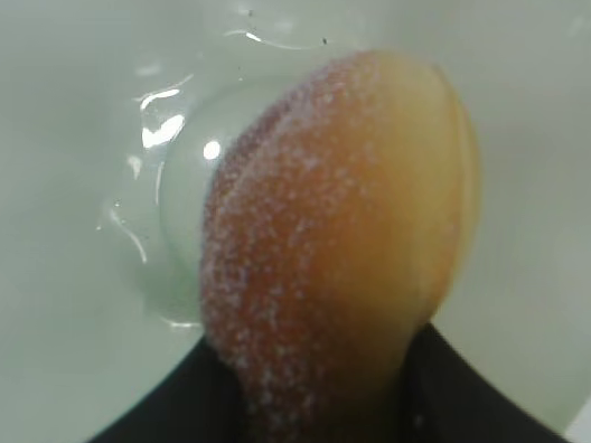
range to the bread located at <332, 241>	0.09 metres
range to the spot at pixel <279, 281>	0.09 metres
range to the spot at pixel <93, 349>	0.19 metres
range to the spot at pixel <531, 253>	0.18 metres
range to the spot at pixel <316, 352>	0.09 metres
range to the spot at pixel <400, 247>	0.09 metres
